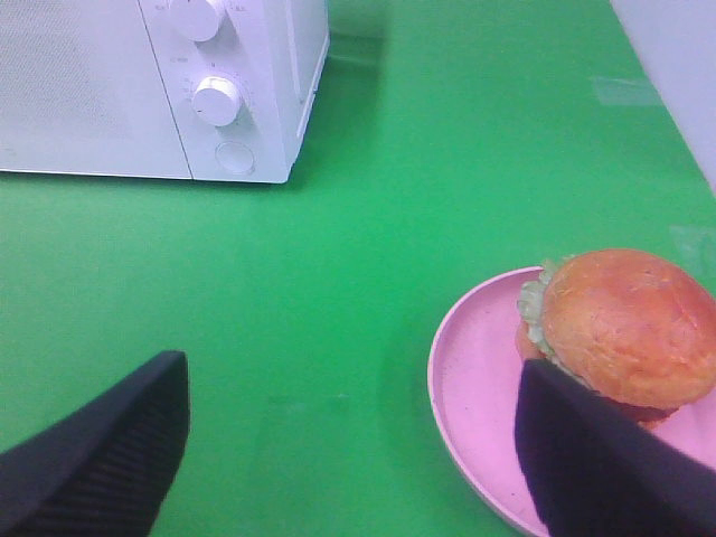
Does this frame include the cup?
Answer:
no
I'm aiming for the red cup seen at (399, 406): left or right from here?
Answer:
red cup not visible
